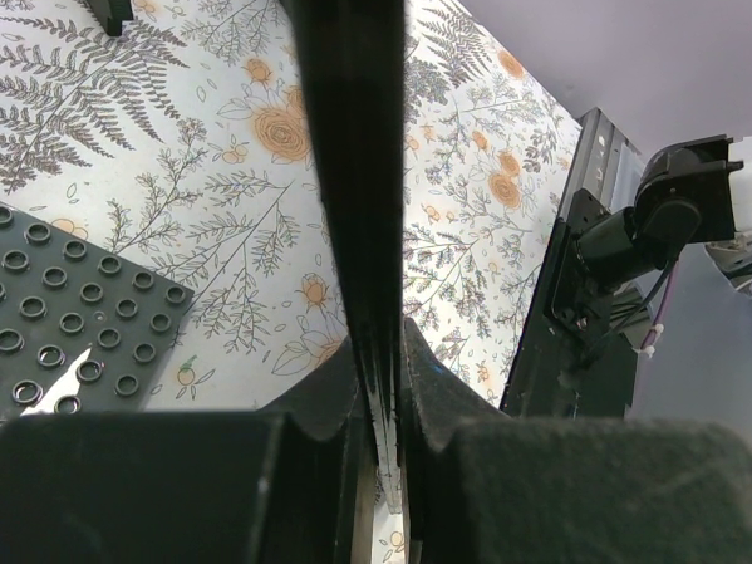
[request] Give me the side offset to the small dark perforated plate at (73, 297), measured from the fingertips. (in millimeters)
[reply] Should be 142 millimetres left.
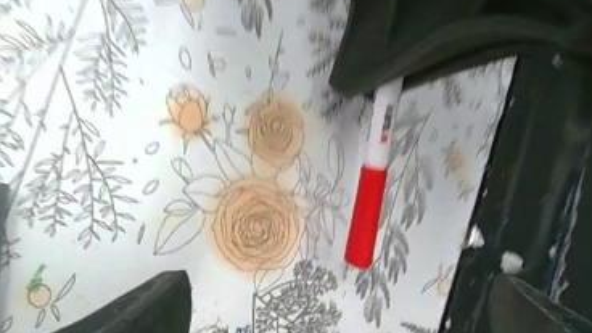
[request] Give me the side offset to the marker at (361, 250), measured from the fingertips. (in millimeters)
[reply] Should be 7 millimetres right.
